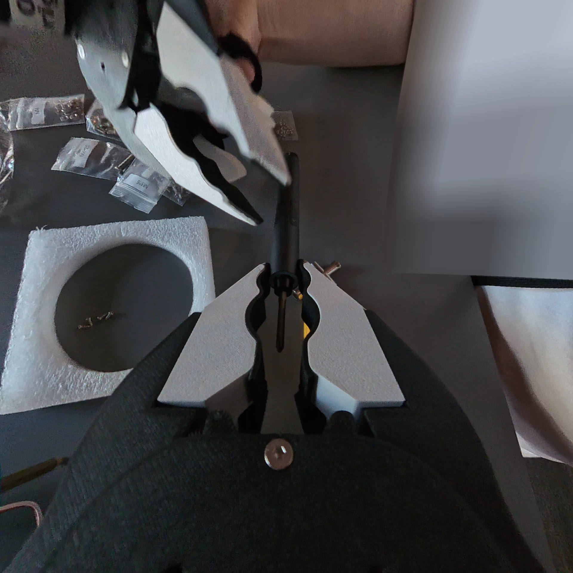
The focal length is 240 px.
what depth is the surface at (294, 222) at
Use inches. About 6.0 inches
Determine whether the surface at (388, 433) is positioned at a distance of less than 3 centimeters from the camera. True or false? False
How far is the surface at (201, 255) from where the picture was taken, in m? About 0.175 meters
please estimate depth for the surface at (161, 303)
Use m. About 0.172 meters
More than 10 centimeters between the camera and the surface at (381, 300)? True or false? True
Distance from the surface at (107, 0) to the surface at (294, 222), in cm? About 15.1 centimeters
